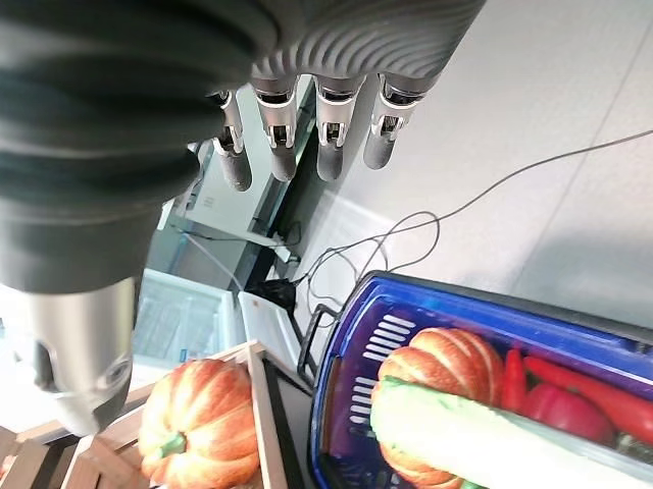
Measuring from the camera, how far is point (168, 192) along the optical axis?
0.238 ft

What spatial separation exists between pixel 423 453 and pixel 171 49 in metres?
0.451

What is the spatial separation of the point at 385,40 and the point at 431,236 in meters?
1.090

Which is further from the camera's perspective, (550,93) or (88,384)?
(550,93)

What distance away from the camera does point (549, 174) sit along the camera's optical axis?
2.724 feet

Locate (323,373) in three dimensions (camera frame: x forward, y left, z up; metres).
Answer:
(0.617, -0.025, -0.217)

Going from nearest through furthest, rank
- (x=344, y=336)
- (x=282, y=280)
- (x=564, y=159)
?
(x=344, y=336), (x=564, y=159), (x=282, y=280)

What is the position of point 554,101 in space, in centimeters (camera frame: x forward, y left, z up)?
(86.7, -65.5, 42.8)

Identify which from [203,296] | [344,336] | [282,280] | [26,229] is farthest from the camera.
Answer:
[282,280]

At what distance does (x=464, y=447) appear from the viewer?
349 mm

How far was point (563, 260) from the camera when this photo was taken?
0.742 meters

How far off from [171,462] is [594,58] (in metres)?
1.290

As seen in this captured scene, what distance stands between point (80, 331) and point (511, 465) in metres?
0.396

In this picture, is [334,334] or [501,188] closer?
[334,334]

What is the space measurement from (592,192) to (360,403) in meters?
0.708

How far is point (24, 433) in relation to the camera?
614 millimetres

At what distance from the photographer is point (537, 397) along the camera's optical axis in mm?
430

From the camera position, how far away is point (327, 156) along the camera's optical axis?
17.9 cm

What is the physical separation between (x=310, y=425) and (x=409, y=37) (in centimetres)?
61.3

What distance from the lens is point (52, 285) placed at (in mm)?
68

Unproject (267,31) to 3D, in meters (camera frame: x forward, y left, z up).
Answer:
(0.065, 0.009, 0.046)

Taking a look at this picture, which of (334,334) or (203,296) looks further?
(203,296)

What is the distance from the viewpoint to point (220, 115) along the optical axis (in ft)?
0.241
